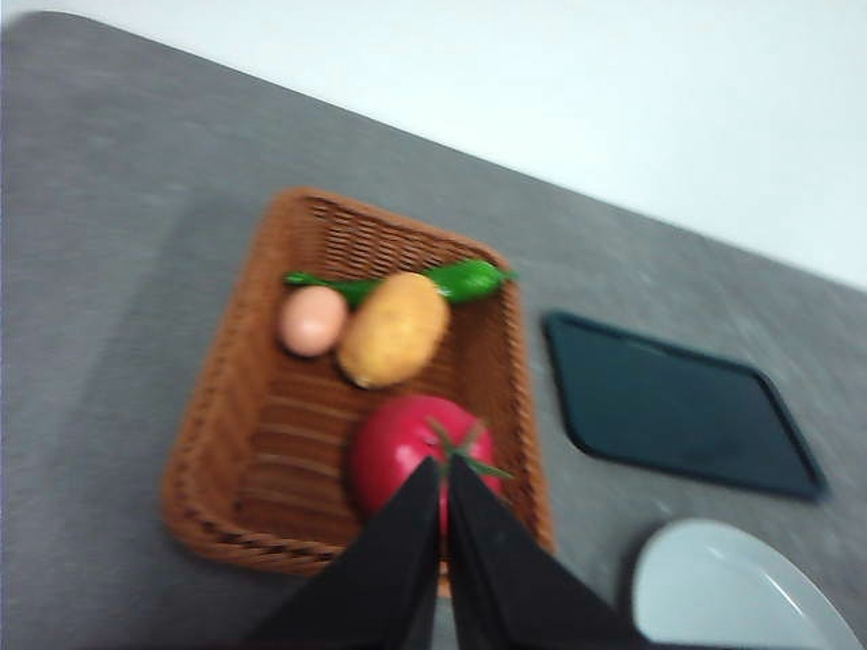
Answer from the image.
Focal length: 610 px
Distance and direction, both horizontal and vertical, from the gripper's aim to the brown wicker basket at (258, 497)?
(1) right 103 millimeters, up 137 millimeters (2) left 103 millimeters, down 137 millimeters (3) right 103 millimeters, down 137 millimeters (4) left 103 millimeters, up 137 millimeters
(2)
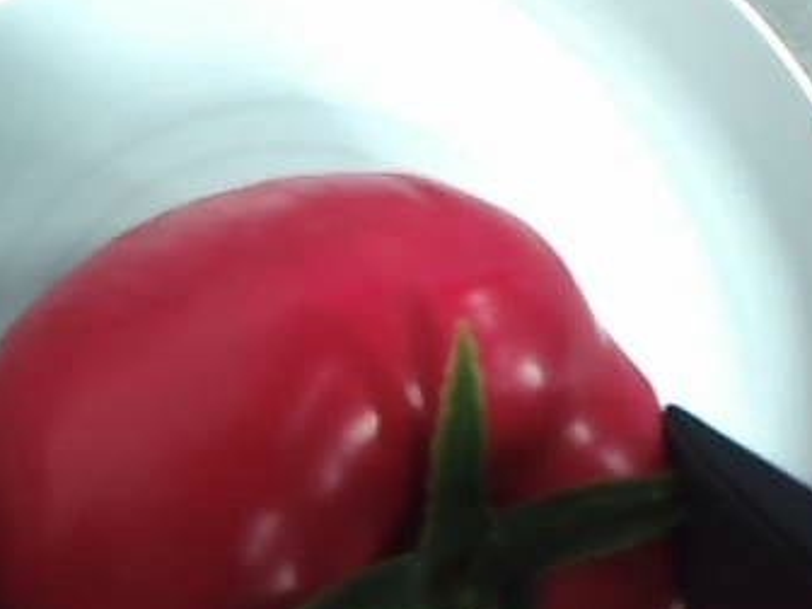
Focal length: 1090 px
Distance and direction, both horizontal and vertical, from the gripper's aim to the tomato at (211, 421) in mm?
Left 11 millimeters, up 15 millimeters
